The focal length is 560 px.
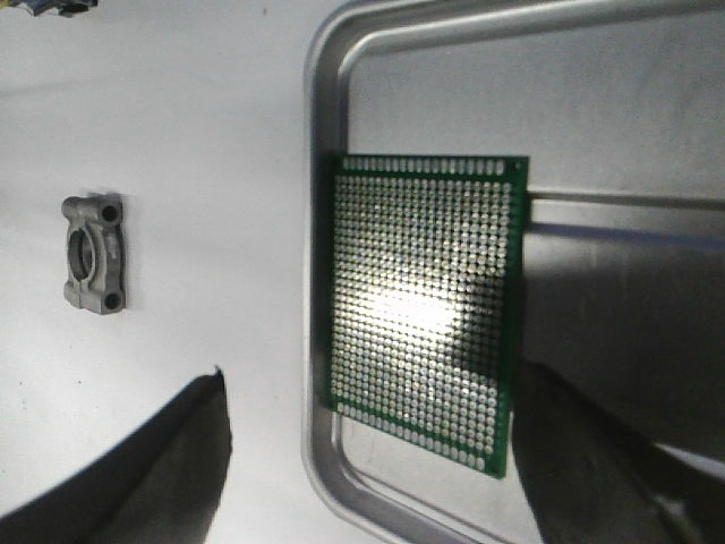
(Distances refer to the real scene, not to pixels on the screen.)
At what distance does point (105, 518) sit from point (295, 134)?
0.133 m

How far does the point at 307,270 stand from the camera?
16.8cm

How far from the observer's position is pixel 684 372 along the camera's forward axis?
11.2 centimetres

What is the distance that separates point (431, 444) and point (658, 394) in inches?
2.39

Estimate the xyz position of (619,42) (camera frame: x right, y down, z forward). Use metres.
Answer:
(0.052, -0.043, 0.113)

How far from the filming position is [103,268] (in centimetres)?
25.4

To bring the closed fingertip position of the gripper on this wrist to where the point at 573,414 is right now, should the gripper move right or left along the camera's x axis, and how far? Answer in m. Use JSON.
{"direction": "right", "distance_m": 0.032}

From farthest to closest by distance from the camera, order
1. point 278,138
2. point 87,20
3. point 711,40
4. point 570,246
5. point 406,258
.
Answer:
point 87,20, point 278,138, point 406,258, point 570,246, point 711,40

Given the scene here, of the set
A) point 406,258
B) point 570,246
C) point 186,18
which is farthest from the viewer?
point 186,18

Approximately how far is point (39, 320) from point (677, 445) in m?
0.337

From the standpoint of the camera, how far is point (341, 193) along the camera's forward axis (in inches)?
6.45

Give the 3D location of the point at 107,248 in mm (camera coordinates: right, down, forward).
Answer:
(-113, -5, 252)

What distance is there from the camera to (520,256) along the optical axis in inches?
5.15

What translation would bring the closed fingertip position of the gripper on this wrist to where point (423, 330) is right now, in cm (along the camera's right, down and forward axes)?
(1.4, -1.3, 3.4)

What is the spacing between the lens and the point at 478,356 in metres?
0.140

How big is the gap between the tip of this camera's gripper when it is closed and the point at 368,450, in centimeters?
5.9

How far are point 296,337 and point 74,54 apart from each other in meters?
0.187

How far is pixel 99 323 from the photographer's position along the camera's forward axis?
28.4 cm

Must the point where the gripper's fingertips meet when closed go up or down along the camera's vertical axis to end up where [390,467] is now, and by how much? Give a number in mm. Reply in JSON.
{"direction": "down", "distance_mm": 29}

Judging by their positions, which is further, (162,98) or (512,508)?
(162,98)

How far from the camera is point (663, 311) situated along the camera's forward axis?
11.3 centimetres

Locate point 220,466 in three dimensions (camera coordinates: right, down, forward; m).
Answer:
(-0.027, 0.040, 0.110)

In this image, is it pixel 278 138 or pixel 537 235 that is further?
pixel 278 138

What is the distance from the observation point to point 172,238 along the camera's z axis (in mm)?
232

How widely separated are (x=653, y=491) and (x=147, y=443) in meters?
0.071

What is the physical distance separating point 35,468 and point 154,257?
0.222 meters

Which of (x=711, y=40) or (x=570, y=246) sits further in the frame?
(x=570, y=246)
